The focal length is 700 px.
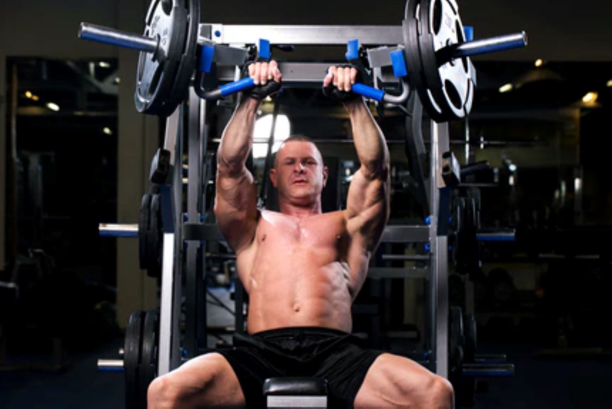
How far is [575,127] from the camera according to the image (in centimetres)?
550

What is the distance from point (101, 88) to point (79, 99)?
22 cm

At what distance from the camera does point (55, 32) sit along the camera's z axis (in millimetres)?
5055

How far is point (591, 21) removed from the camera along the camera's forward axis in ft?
16.4

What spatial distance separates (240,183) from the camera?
2174 millimetres

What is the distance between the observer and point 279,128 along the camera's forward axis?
17.4 ft

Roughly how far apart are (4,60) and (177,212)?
334 cm

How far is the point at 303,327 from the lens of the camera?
209 centimetres

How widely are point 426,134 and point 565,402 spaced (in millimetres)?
2155

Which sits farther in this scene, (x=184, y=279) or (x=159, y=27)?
(x=184, y=279)

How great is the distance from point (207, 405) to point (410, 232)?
3.33 ft

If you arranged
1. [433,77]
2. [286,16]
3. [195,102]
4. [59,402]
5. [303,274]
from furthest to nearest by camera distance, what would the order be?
[286,16] > [59,402] > [195,102] > [303,274] > [433,77]

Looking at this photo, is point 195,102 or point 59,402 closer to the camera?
point 195,102

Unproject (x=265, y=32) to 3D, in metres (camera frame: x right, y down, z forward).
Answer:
(-0.14, -0.58, 2.35)

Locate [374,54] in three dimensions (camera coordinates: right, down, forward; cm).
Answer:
(21, -47, 216)

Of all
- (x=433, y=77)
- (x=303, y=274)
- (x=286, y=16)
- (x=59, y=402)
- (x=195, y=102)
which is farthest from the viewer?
(x=286, y=16)

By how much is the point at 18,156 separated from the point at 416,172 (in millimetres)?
3515

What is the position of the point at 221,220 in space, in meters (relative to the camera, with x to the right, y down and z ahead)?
(-0.27, 0.05, 2.21)

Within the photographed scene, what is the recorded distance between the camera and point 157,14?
2.01m

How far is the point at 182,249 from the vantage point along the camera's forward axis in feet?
8.14

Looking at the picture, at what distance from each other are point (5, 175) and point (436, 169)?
379cm

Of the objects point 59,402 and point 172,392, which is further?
point 59,402

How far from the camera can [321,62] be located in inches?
97.6
